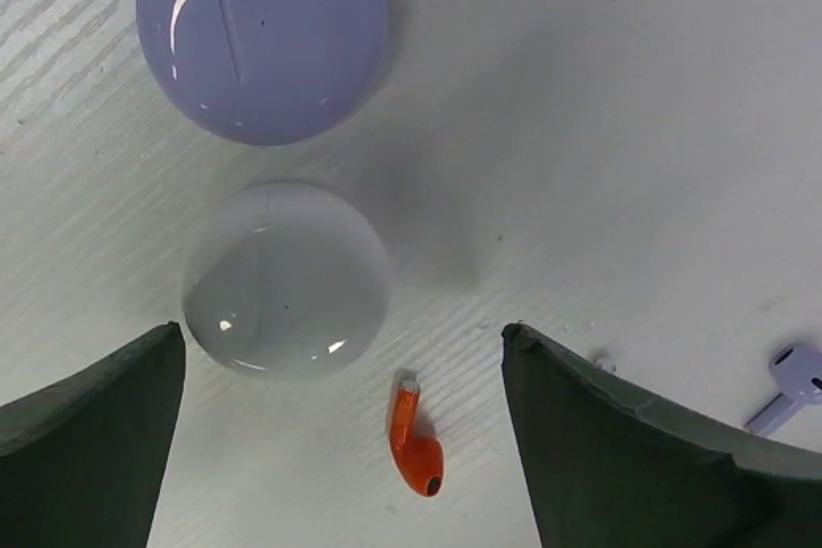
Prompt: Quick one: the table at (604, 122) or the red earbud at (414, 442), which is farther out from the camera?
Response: the red earbud

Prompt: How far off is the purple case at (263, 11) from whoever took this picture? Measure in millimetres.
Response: The depth is 113mm.

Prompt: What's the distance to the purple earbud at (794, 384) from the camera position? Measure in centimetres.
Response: About 17.4cm.

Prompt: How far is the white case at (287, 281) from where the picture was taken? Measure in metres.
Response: 0.147m.

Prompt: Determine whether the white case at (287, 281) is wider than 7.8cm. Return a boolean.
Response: false

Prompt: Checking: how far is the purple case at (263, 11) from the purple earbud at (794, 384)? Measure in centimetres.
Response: About 17.4cm apart.

